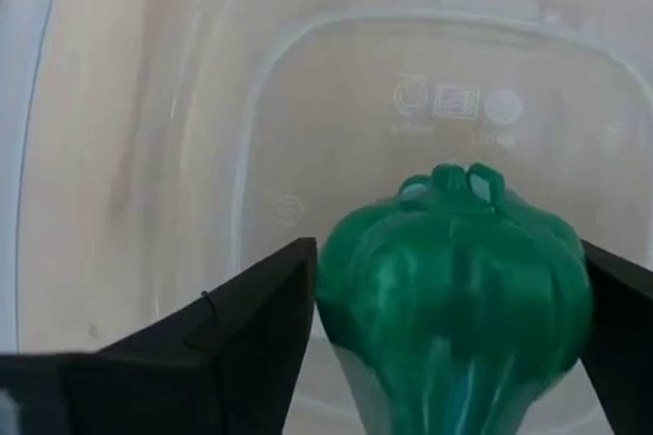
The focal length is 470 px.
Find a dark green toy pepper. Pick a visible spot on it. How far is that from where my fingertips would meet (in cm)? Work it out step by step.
Where the fingertips would meet: pixel (434, 255), depth ≈ 10.9 cm
Dark green toy pepper: pixel (453, 288), depth ≈ 7.4 cm
Ahead = object depth - fingertip depth = 7.4 - 10.9 = -3.5 cm
Right of the fingertips ≈ 0.0 cm
Down from the fingertips ≈ -0.1 cm
Straight-line distance = sqrt(ahead^2 + right^2 + down^2) = sqrt((-3.5)^2 + 0.0^2 + (-0.1)^2) = 3.5 cm
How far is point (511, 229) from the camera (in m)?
0.081
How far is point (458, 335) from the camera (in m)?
0.073
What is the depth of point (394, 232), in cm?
8.0
